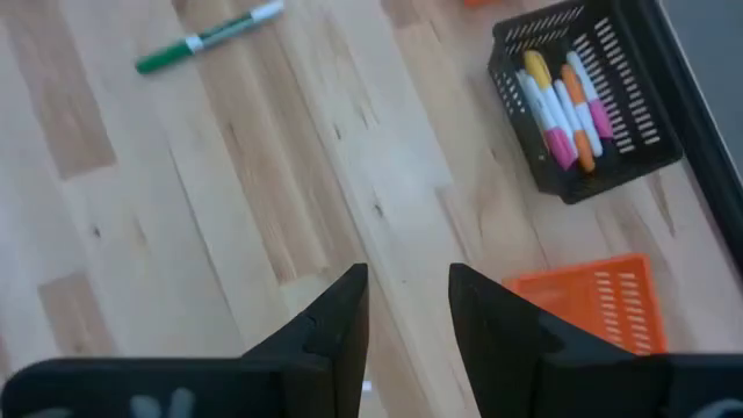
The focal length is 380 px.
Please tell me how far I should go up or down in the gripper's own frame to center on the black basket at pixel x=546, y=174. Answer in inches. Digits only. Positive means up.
-1.0
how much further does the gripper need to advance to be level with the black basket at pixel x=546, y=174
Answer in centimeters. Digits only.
20.5
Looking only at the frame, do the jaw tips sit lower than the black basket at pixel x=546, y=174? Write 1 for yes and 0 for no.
1
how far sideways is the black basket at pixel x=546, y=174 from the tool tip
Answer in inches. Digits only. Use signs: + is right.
5.2
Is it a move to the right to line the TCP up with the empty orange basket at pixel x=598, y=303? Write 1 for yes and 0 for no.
1
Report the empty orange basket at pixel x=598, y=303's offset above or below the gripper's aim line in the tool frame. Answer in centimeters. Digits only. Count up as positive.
-13.8
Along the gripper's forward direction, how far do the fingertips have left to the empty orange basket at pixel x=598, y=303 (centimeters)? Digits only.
18.7
